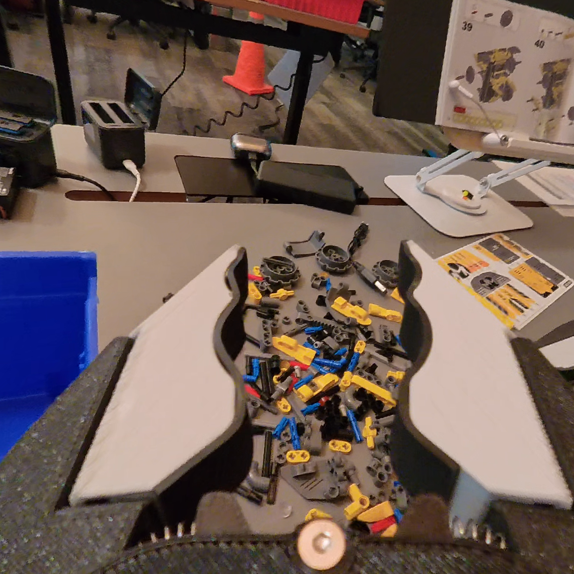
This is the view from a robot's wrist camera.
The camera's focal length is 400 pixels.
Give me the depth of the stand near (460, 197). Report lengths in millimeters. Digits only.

611

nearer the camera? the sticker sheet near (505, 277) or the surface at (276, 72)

sticker sheet near (505, 277)

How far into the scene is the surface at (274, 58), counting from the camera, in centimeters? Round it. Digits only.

415

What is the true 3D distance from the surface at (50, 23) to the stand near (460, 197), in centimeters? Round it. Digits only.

169

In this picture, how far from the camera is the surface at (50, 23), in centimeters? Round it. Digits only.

157

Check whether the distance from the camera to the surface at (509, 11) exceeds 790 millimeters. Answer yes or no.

No

